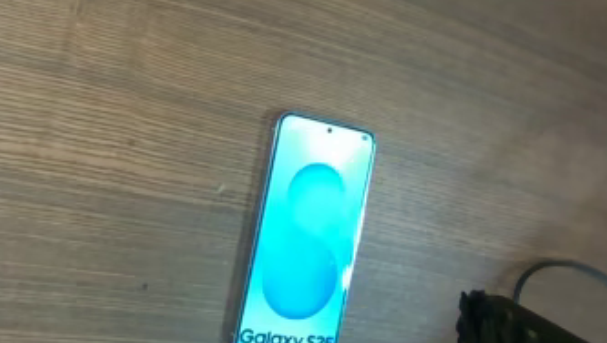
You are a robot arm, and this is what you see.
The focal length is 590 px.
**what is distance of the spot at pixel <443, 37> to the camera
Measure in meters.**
0.422m

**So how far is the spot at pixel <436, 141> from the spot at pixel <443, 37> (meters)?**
0.071m

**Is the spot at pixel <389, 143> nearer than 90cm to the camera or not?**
yes

